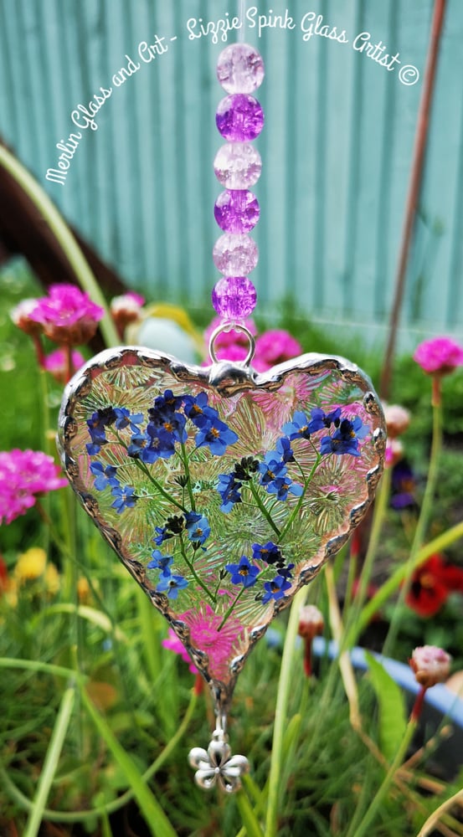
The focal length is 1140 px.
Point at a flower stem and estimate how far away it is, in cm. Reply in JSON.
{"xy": [420, 521], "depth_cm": 38.6}
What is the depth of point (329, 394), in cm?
28.0
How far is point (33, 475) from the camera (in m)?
0.348
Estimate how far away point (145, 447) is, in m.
0.284
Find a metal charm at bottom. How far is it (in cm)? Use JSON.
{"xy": [218, 763], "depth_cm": 30.1}
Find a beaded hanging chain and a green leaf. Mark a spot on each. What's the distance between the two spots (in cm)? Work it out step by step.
Beaded hanging chain: pixel (238, 184), depth ≈ 27.6 cm
Green leaf: pixel (388, 708), depth ≈ 36.3 cm
Offset across the image ≈ 15.6 cm
Depth offset = 36.3 − 27.6 = 8.7 cm
Distance = √(offset across the image² + depth offset²) = √(15.6² + 8.7²) = 17.9 cm
